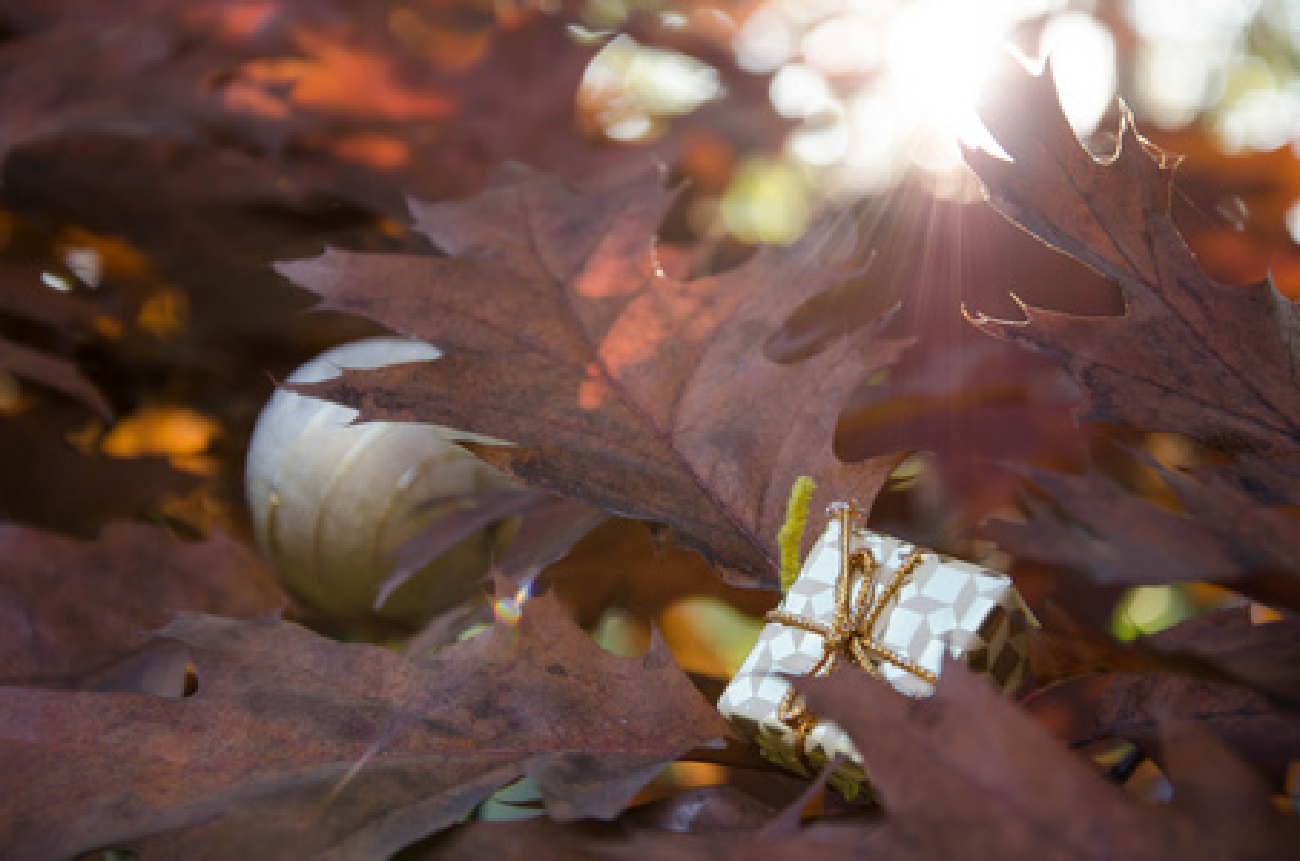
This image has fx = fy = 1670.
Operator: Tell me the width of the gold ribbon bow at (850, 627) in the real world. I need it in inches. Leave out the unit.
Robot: 0.8
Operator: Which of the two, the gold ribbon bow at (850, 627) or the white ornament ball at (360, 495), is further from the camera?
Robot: white ornament ball
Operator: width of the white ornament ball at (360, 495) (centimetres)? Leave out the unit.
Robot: 4.3
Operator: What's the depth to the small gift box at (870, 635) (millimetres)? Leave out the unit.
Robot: 196
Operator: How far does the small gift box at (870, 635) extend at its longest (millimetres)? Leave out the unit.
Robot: 36
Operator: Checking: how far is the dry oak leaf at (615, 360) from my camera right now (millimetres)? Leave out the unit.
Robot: 224
